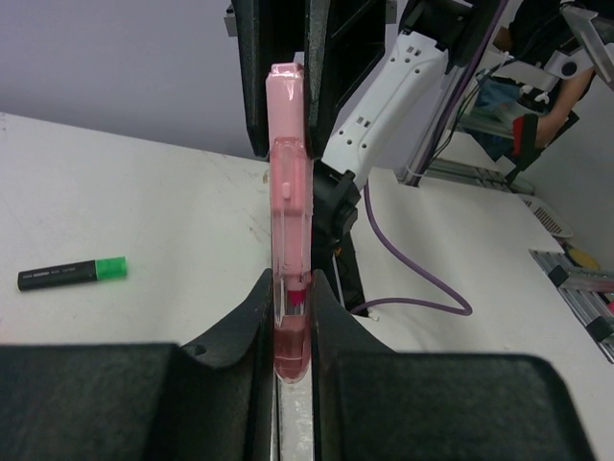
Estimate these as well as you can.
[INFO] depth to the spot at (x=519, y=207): 34.5 inches.
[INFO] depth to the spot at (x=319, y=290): 4.6 inches.
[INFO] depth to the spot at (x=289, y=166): 4.5 inches.
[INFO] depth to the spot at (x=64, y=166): 22.1 inches.
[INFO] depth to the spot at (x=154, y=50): 24.4 inches.
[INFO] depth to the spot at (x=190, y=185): 24.0 inches.
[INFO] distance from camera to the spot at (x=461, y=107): 27.6 inches.
